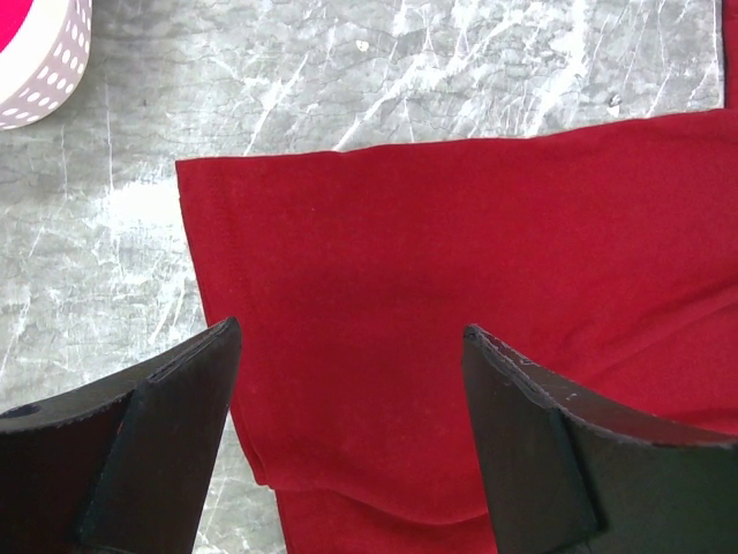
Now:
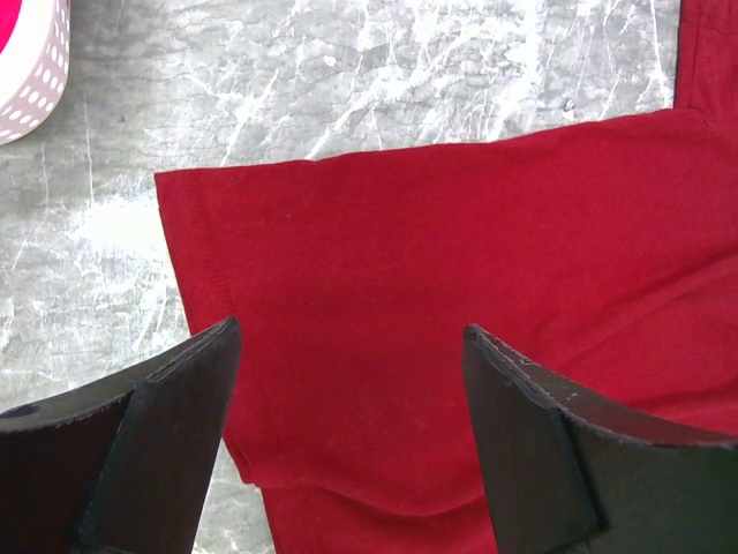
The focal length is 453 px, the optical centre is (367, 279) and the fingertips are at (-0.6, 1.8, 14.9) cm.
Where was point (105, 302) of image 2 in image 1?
[122, 293]
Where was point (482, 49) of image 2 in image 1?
[525, 36]
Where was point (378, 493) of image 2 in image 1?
[394, 499]
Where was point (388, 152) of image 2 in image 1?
[419, 146]
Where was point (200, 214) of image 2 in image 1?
[221, 205]
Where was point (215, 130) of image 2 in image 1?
[240, 117]
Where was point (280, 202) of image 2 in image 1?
[305, 195]
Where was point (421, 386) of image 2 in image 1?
[443, 391]
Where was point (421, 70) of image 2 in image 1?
[459, 59]
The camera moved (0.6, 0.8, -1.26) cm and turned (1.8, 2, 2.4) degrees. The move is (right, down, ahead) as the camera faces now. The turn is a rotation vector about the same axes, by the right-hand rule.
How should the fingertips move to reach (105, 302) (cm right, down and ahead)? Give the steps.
In image 1: (122, 293)
Lens distortion: small
Without the rotation = (122, 293) rotated by (-1.8, -2, -2.4) degrees = (102, 318)
Disparity in y = 318 − 302 = 16 px
Pixels from centre = 318 − 279 = 39 px
Depth = (focal length × move down − pixels from centre × move ahead) ÷ disparity = (453 × 0.8 − 39 × (-1.26)) ÷ 16 = (362.4 − (-49.14)) ÷ 16 = 411.54 ÷ 16 = 25.7 cm
Right of the camera = (x − centre x) × depth ÷ focal length = (105 − 367) × 25.7 ÷ 453 = -14.9 cm
Down from the camera = (y − centre y) × depth ÷ focal length = (302 − 279) × 25.7 ÷ 453 = 1.3 cm
Offset = (right, down, depth) − fingertips = (-14.9, 1.3, 25.7) − (-0.6, 1.8, 14.9) = (-14.3, -0.5, 10.8) cm
If I closed now, would that point be between the fingertips? no
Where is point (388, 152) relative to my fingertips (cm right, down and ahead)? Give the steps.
In image 1: (419, 146)
Lens distortion: small
Without the rotation = (419, 146) rotated by (-1.8, -2, -2.4) degrees = (397, 160)
Disparity in x = 397 − 388 = 9 px, too small to triangulate
Depth by eye ≈ 29.2 cm
Right of the camera = (x − centre x) × depth ÷ focal length = (388 − 367) × 29.2 ÷ 453 = 1.4 cm
Down from the camera = (y − centre y) × depth ÷ focal length = (152 − 279) × 29.2 ÷ 453 = -8.2 cm
Offset = (right, down, depth) − fingertips = (1.4, -8.2, 29.2) − (-0.6, 1.8, 14.9) = (2.0, -10.0, 14.3) cm
If I closed now, would that point be between the fingertips? no
